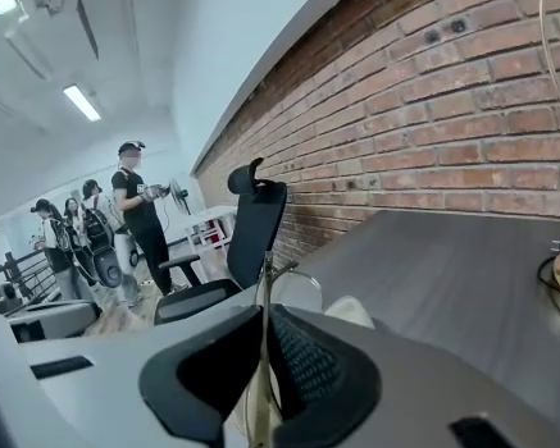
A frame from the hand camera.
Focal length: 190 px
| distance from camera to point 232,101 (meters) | 1.01 |
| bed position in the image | not found |
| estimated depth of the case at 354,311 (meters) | 0.21 |
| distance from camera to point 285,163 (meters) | 1.03 |
